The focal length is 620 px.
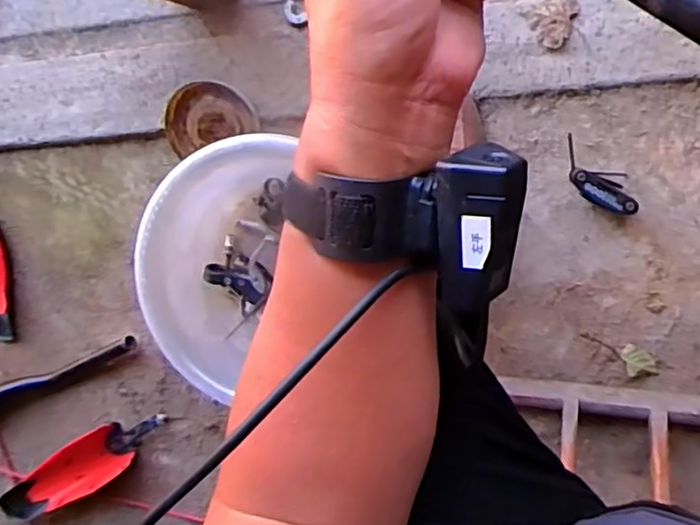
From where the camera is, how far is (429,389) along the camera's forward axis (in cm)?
32.5

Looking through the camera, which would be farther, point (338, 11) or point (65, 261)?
point (65, 261)

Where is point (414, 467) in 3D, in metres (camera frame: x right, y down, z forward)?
(0.035, 0.107, 0.331)

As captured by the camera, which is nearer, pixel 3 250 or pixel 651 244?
pixel 651 244

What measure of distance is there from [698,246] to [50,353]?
3.406ft

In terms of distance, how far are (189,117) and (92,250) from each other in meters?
0.325

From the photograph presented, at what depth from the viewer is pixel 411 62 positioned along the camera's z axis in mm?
254

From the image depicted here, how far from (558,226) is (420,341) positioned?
0.559 m

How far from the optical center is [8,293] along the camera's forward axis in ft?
3.819

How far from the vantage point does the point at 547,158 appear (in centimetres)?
78.9

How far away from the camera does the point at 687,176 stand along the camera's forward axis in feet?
2.432

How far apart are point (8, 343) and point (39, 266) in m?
0.145

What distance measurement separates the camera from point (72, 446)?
108.5 centimetres

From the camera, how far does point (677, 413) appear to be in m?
0.761

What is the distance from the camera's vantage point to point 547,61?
75.1cm

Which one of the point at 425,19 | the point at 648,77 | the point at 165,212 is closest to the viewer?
the point at 425,19

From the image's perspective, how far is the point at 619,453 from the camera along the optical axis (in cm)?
82.5

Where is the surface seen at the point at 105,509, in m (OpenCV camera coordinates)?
(-0.399, 0.409, 1.116)

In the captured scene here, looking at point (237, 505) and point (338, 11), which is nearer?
point (338, 11)

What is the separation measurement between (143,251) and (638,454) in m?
0.724

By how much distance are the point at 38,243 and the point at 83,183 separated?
0.161 meters

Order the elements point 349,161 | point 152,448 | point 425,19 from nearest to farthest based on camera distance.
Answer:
point 425,19 < point 349,161 < point 152,448

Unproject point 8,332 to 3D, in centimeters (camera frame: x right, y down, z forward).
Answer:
(-57.2, 11.7, 115.4)
